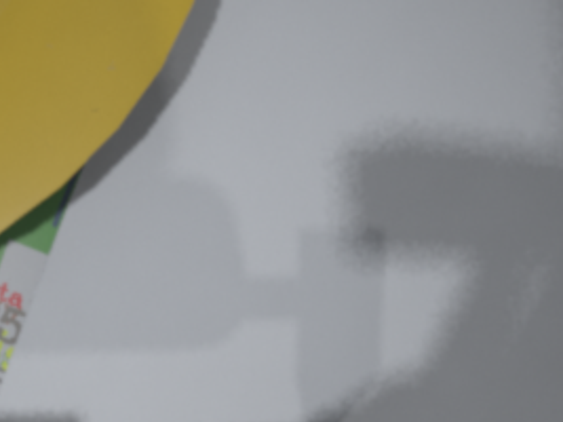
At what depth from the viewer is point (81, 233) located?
0.155 metres

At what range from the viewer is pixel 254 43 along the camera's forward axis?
0.169 metres

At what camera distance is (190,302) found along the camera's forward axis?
16.2 cm

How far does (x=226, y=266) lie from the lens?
0.541 ft

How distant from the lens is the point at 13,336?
0.149 m

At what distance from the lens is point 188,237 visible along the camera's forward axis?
16.3 centimetres

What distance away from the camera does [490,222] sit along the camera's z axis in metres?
0.187

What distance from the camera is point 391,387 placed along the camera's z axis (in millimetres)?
177
